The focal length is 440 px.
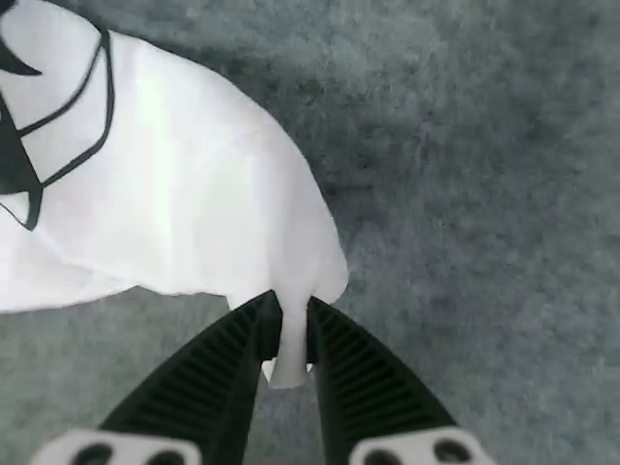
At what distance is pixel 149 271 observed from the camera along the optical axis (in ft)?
0.621

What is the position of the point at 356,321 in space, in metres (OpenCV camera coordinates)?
(0.020, 0.047, 0.235)

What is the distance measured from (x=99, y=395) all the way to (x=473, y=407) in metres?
0.204

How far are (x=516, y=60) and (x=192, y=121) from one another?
0.527ft

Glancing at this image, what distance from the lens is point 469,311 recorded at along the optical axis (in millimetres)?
240

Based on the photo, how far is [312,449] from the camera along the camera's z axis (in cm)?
24.5

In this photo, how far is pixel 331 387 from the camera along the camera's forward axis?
9.5cm

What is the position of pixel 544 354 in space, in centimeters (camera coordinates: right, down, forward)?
(12.8, 6.9, 25.0)

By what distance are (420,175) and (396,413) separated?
15.8cm

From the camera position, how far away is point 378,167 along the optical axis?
0.725ft

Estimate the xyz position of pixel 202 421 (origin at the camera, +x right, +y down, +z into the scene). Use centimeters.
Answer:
(-2.2, 3.5, 8.2)

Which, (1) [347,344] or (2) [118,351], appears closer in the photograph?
(1) [347,344]

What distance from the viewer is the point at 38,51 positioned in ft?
0.599

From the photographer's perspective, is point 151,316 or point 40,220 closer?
point 40,220

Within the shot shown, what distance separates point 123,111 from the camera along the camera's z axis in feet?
0.605

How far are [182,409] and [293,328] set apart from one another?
0.051m

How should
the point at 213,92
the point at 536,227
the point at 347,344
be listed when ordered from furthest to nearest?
the point at 536,227 → the point at 213,92 → the point at 347,344

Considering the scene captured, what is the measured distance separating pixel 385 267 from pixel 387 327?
0.034m

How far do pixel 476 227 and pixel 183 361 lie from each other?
0.179 m

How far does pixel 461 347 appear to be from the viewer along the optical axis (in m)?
0.244

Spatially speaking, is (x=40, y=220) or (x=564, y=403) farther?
(x=564, y=403)

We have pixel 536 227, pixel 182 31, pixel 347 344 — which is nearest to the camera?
pixel 347 344

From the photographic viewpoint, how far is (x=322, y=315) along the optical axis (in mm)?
124
